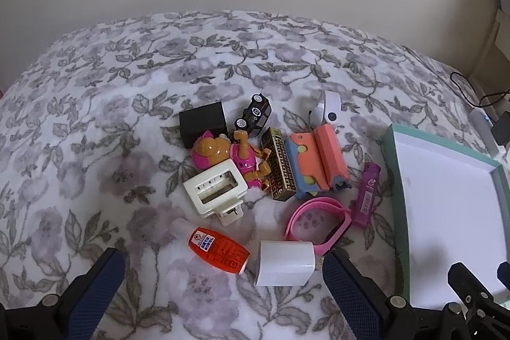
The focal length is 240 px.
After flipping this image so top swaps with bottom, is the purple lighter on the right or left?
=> Right.
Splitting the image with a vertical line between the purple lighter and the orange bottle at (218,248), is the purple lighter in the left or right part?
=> Right.
